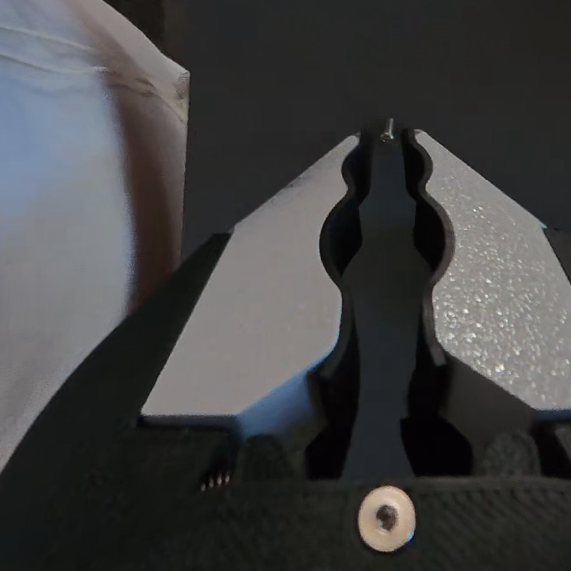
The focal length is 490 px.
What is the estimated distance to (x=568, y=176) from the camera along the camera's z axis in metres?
0.138

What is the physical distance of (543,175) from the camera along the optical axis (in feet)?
0.457

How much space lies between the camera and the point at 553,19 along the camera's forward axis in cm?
13.1

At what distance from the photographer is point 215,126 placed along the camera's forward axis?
0.164 m

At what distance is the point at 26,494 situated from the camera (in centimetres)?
7.1

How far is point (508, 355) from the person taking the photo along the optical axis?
0.070m

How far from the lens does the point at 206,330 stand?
8.3cm

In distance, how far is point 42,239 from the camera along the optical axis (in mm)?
157
